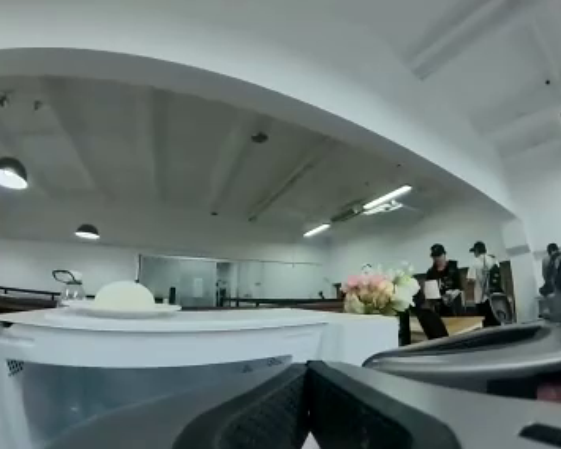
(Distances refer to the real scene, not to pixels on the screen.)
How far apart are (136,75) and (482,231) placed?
508.9 centimetres

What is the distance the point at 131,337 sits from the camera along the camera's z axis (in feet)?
0.583

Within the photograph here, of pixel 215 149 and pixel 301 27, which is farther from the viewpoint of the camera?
pixel 215 149

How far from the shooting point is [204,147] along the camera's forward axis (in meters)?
3.470

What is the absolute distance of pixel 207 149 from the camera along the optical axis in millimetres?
3505

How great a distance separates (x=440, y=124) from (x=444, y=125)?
0.408 feet

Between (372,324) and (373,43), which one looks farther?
(373,43)

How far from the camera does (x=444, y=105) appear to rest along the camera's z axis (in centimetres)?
240.3

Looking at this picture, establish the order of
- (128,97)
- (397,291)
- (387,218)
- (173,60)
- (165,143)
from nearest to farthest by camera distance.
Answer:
(397,291) < (173,60) < (128,97) < (165,143) < (387,218)

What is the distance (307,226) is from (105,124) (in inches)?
164.18

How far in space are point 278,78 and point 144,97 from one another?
6.906 ft

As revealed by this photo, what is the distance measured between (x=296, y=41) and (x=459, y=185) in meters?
2.227

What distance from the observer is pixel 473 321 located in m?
1.406

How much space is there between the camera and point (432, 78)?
2.225 m

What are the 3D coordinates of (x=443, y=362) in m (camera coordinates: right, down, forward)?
(0.064, 0.055, 0.074)

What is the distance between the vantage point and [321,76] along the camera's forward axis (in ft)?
4.997

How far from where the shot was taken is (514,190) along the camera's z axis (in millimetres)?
2812

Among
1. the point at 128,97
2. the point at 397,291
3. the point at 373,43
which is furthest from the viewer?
the point at 128,97

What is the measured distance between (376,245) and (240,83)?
184.45 inches

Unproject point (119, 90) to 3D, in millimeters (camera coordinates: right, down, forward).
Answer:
(-1904, -1582, 2381)

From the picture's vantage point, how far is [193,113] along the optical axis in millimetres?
2850

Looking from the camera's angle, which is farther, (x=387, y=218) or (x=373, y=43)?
(x=387, y=218)

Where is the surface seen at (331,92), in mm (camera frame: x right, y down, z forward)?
(334, -914, 1517)
